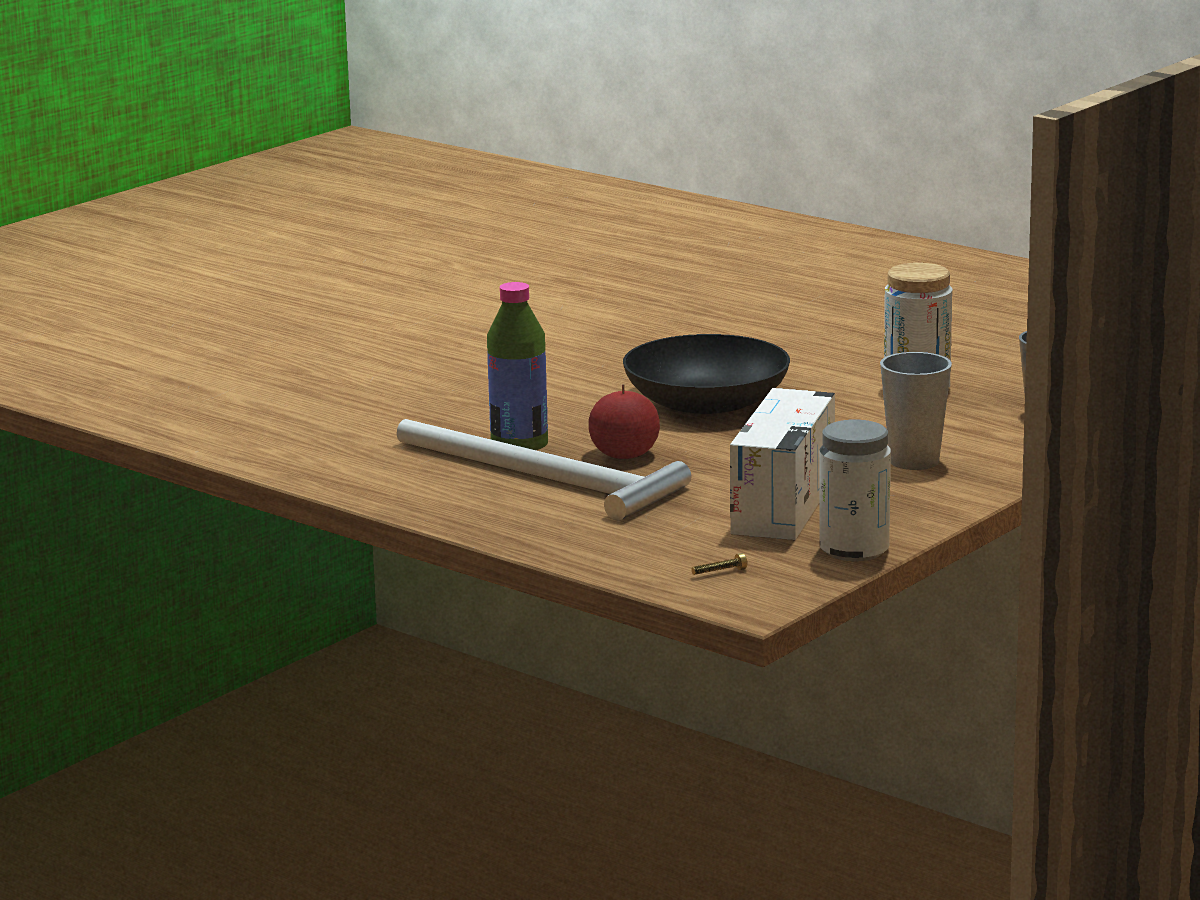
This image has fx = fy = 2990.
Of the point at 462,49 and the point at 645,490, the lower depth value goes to the point at 645,490.
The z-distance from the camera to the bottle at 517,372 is 10.0 feet.
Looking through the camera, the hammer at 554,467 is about 9.8 feet away.
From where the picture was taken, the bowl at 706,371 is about 10.7 feet away.
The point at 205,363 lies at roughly 11.1 feet from the camera.
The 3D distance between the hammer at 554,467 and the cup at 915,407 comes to 1.2 feet.
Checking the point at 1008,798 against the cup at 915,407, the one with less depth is the cup at 915,407.
